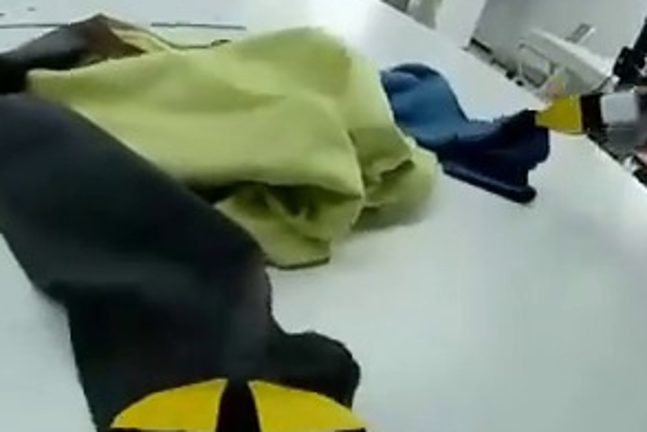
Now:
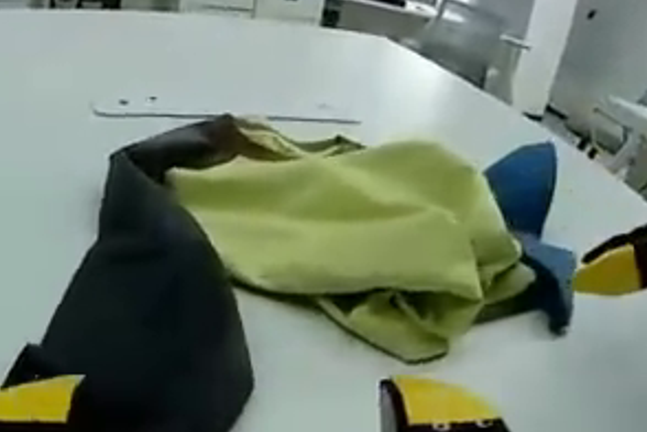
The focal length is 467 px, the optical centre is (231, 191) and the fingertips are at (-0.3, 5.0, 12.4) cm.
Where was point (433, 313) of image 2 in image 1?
[307, 211]
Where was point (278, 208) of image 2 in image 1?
[139, 102]
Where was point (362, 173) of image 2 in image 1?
[228, 63]
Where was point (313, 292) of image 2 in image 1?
[177, 184]
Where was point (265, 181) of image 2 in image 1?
[126, 77]
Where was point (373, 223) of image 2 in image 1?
[239, 114]
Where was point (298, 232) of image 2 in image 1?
[159, 125]
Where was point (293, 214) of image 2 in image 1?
[155, 108]
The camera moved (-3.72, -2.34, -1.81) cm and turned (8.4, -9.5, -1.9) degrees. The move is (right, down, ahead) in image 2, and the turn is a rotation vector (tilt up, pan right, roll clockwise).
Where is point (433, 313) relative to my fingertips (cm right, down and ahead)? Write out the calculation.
Same point in image 1: (307, 211)
Lens distortion: too large to triangulate
Depth ≈ 23.1 cm
Right of the camera ≈ 11.0 cm
Down from the camera ≈ 6.6 cm
Offset = (right, down, depth) - fingertips = (11.0, 6.6, 23.1) - (-0.3, 5.0, 12.4) = (11.3, 1.6, 10.7) cm
If I closed now, would that point be between the fingertips? no
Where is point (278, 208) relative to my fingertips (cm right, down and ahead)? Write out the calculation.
Same point in image 1: (139, 102)
Lens distortion: small
Corrected for the turn = (139, 102) rotated by (-8.4, 9.5, 1.9) degrees = (220, 171)
Parallax in x = 220 - 278 = -58 px
Pixels from centre = 220 - 231 = -11 px
Depth = (focal length · move right - pixels from centre · move ahead) / parallax = (467 · (-3.72) - (-11) · (-1.81)) / (-58) = (-1737.24 - 19.91) / (-58) = -1757.15 / (-58) = 30.3 cm
Right of the camera = (x - centre x) · depth / focal length = (278 - 231) · 30.3 / 467 = 3.0 cm
Down from the camera = (y - centre y) · depth / focal length = (208 - 191) · 30.3 / 467 = 1.1 cm
Offset = (right, down, depth) - fingertips = (3.0, 1.1, 30.3) - (-0.3, 5.0, 12.4) = (3.3, -3.9, 17.9) cm
If I closed now, would that point be between the fingertips? no
